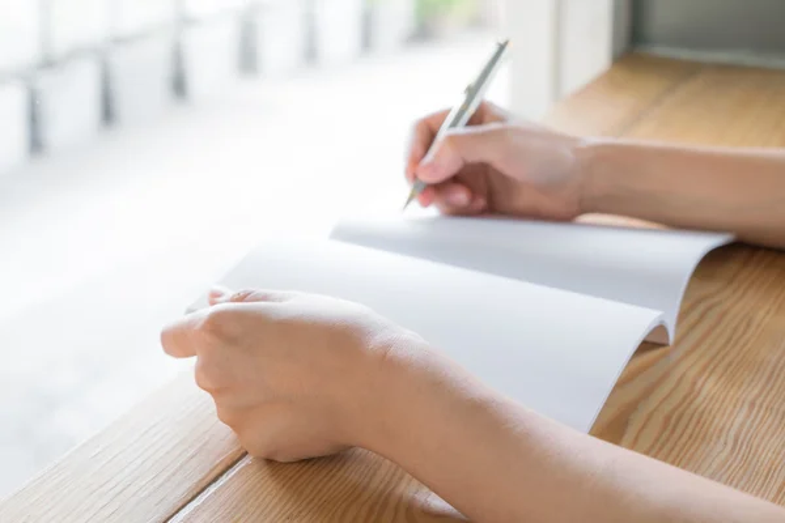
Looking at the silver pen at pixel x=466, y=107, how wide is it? Looks like 10 mm.
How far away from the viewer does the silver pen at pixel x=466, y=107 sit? Approximately 916 mm.
